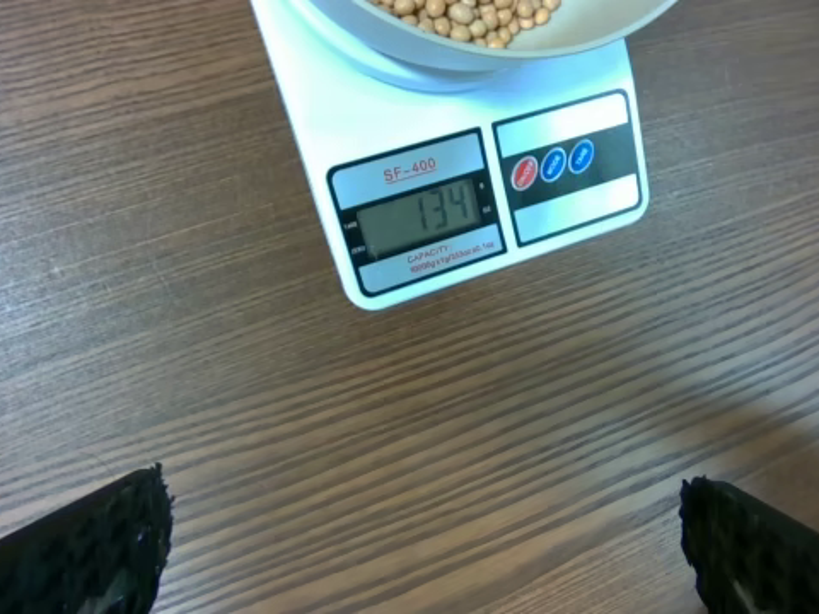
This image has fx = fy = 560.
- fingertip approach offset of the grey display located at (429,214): 157 mm
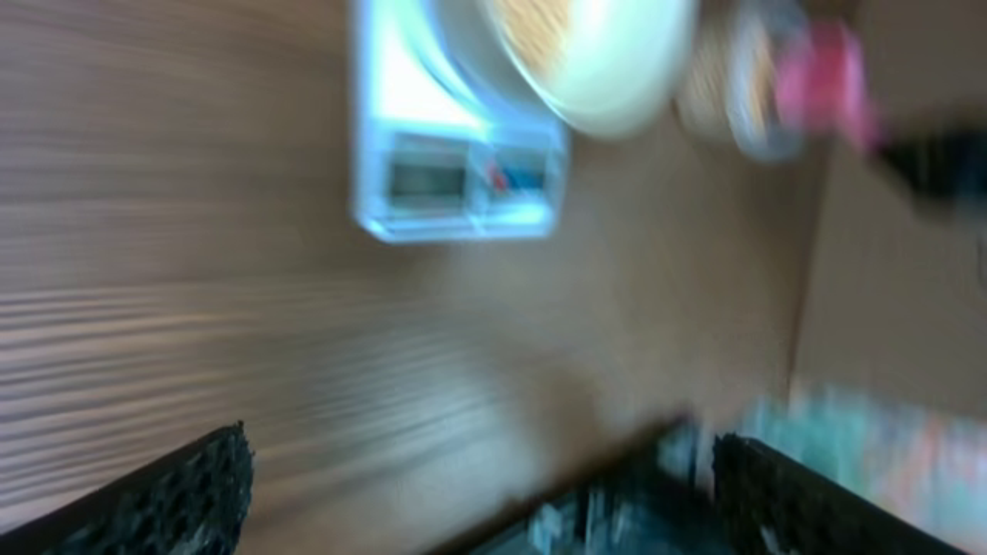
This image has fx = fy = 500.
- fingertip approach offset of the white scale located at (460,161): 231 mm
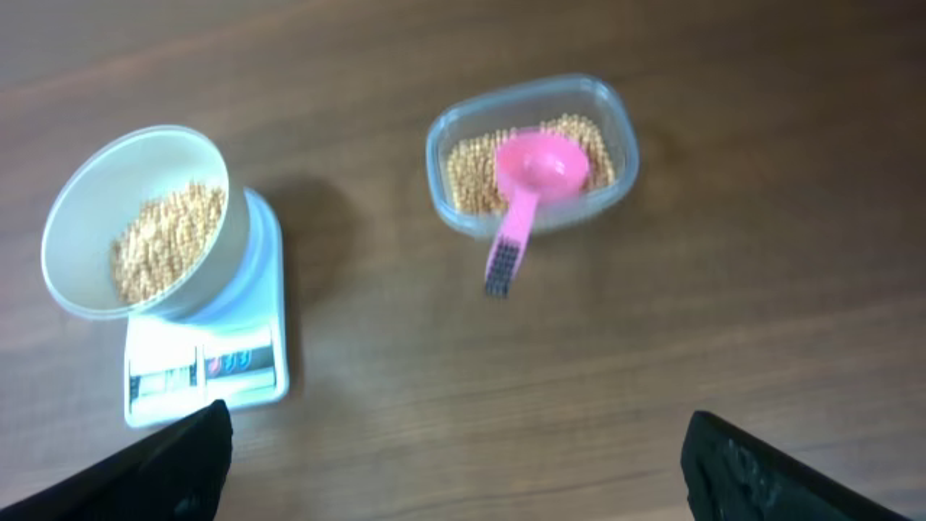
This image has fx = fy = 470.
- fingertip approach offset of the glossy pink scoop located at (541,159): 330 mm
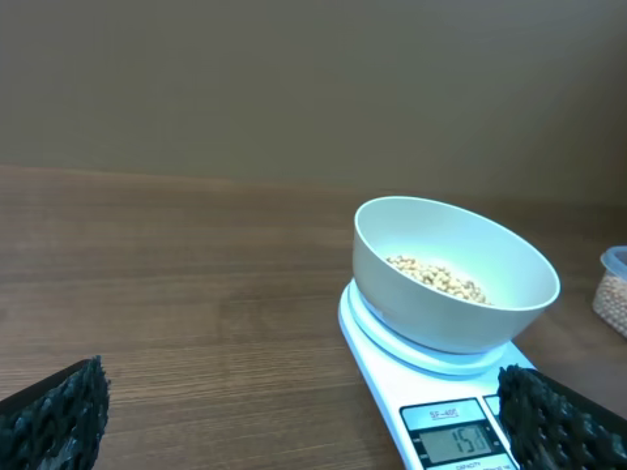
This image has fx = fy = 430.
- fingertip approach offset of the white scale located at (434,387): 161 mm
